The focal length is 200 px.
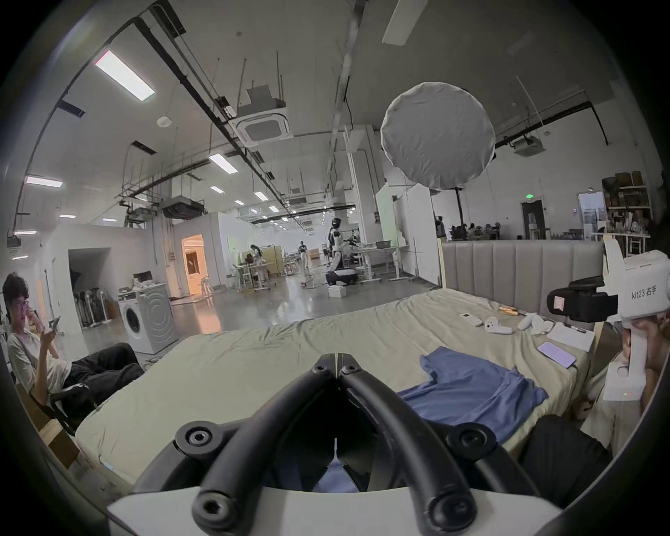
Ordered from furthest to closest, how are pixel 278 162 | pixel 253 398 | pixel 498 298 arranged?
pixel 278 162
pixel 498 298
pixel 253 398

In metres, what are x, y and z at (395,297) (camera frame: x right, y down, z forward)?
(0.924, 0.449, 2.964)

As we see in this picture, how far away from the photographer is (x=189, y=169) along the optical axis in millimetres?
3962

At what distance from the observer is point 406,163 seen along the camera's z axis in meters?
1.315

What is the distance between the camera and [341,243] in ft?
14.543

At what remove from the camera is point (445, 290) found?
50.71 inches

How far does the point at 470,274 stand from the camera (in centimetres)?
106.0

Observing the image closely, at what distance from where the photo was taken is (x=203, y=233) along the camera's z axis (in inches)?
251.80

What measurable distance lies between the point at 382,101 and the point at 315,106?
1.984 meters

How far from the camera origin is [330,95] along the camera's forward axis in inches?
161.83

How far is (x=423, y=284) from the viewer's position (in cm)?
339.5

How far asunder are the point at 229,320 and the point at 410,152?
3.523 metres

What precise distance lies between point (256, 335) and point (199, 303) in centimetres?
507.1

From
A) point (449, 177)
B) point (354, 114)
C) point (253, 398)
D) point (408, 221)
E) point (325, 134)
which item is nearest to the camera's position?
point (253, 398)

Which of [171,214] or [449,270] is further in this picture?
[171,214]

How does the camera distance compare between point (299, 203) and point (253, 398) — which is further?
point (299, 203)

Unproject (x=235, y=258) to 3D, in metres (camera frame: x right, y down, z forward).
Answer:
(-3.910, -0.419, 7.116)

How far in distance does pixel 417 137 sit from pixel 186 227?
824.3cm

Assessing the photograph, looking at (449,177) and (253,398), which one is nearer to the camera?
(253,398)

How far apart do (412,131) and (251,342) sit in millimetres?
1683

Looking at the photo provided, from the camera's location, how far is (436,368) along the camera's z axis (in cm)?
54.1

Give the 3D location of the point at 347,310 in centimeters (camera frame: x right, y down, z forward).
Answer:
(16.5, 59.7, 278.0)

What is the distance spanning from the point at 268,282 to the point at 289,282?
89.2cm
